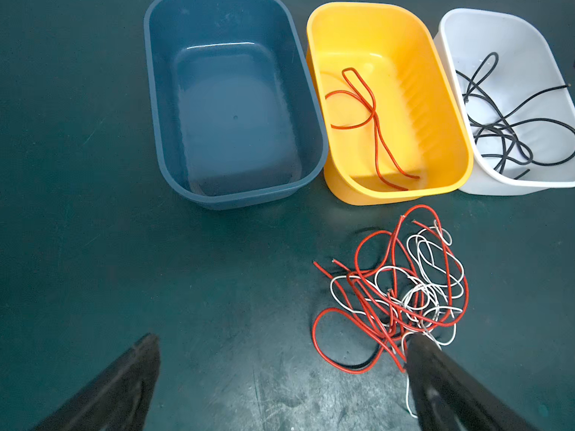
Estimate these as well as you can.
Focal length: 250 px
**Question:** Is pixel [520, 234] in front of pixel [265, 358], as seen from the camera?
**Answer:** no

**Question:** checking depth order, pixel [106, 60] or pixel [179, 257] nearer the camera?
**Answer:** pixel [179, 257]

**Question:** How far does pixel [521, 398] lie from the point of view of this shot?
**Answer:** Around 282 millimeters.

